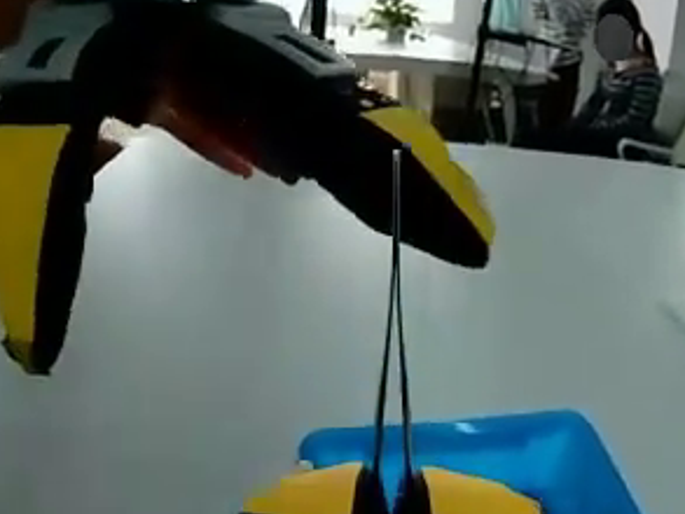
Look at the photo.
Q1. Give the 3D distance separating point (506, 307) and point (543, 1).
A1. As the crow flies, point (506, 307) to point (543, 1) is 74.7 inches.

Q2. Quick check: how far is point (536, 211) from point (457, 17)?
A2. From point (536, 211) to point (457, 17) it is 154.7 inches.

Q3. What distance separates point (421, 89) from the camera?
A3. The depth of point (421, 89) is 113.0 inches.

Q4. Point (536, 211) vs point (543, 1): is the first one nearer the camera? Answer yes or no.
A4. yes

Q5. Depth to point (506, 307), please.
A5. The camera is separated from point (506, 307) by 13.9 inches.

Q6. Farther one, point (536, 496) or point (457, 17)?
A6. Depth comparison of point (536, 496) and point (457, 17): the farther is point (457, 17).

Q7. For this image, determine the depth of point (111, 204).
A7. The z-distance from the camera to point (111, 204) is 18.9 inches.

